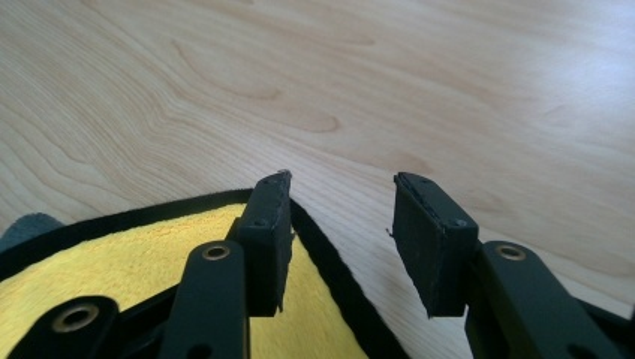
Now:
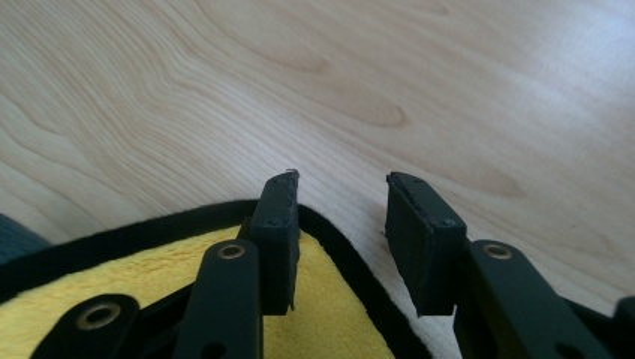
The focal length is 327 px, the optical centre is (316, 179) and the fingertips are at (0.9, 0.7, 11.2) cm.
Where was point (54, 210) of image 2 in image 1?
[82, 216]
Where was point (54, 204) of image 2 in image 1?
[82, 212]
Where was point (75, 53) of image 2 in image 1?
[99, 106]
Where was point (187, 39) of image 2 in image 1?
[178, 87]
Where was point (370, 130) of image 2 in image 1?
[311, 136]
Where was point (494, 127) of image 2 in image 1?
[409, 124]
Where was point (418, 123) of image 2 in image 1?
[348, 126]
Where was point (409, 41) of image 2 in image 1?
[343, 67]
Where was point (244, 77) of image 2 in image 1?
[219, 108]
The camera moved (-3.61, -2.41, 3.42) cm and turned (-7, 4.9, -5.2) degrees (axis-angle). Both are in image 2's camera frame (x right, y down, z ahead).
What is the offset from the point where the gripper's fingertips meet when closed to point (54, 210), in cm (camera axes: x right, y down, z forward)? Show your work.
Same point in image 1: (82, 216)
Lens distortion: small
With the camera's turn undone = (82, 216) rotated by (7, -4.9, 5.2) degrees = (37, 153)
Disparity in y = 153 - 210 = -57 px
Pixels from centre = 153 - 179 = -26 px
Depth = (focal length · move down - pixels from centre · move ahead) / disparity = (327 · (-2.41) - (-26) · 3.42) / (-57) = (-788.07 - (-88.92)) / (-57) = -699.15 / (-57) = 12.3 cm
Right of the camera = (x - centre x) · depth / focal length = (54 - 316) · 12.3 / 327 = -9.9 cm
Down from the camera = (y - centre y) · depth / focal length = (210 - 179) · 12.3 / 327 = 1.2 cm
Offset = (right, down, depth) - fingertips = (-9.9, 1.2, 12.3) - (0.9, 0.7, 11.2) = (-10.8, 0.5, 1.1) cm
Would closing now pinch that exact spot? no
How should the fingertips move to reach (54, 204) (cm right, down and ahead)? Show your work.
Same point in image 1: (82, 212)
Lens distortion: small
With the camera's turn undone = (82, 212) rotated by (7, -4.9, 5.2) degrees = (37, 149)
Disparity in y = 149 - 204 = -55 px
Pixels from centre = 149 - 179 = -30 px
Depth = (focal length · move down - pixels from centre · move ahead) / disparity = (327 · (-2.41) - (-30) · 3.42) / (-55) = (-788.07 - (-102.6)) / (-55) = -685.47 / (-55) = 12.5 cm
Right of the camera ≈ -10.2 cm
Down from the camera ≈ 1.0 cm
Offset = (right, down, depth) - fingertips = (-10.2, 1.0, 12.5) - (0.9, 0.7, 11.2) = (-11.1, 0.3, 1.3) cm
Would closing now pinch that exact spot? no
